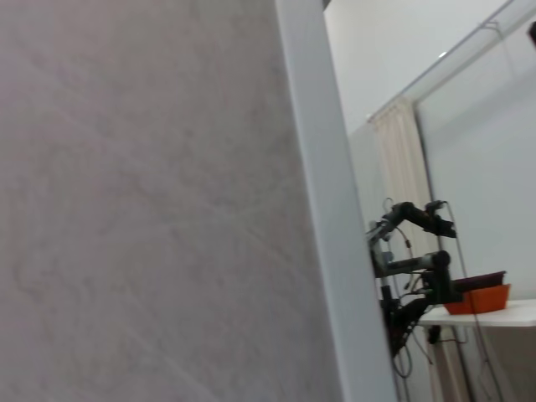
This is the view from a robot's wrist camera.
After the wrist spins the camera 360 degrees about its viewing axis, where does the orange tray at 490,299 appear, left or right?
right
If you stood where the camera is, facing the same way, which way, left or right, would you turn your head to look straight at the orange tray at 490,299?
right
